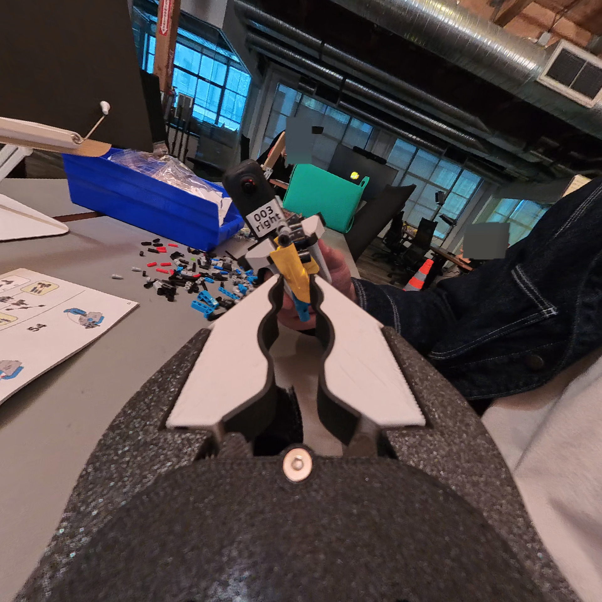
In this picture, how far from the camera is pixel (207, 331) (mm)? Around 92mm
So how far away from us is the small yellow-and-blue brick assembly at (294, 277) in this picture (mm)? Around 142mm
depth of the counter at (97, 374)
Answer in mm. Around 213mm
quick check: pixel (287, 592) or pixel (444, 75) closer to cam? Pixel (287, 592)
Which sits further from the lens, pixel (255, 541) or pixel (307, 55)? Pixel (307, 55)
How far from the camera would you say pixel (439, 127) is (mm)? Around 4614mm
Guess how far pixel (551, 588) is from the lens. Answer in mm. Around 40mm
